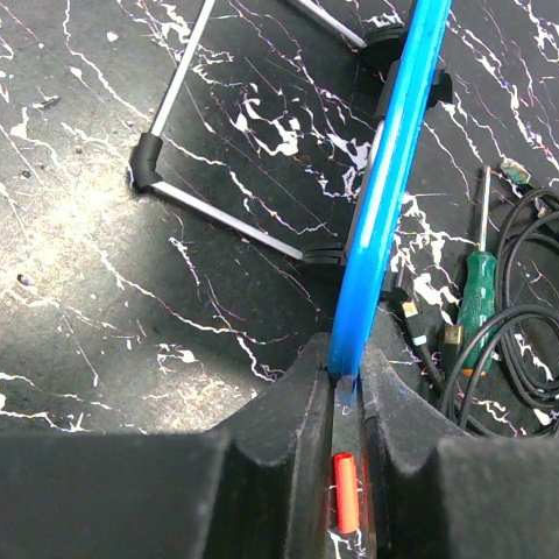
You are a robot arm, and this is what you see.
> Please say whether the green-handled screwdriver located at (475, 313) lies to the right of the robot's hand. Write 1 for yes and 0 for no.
1
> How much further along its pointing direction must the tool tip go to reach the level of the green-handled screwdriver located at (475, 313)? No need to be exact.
0.12 meters
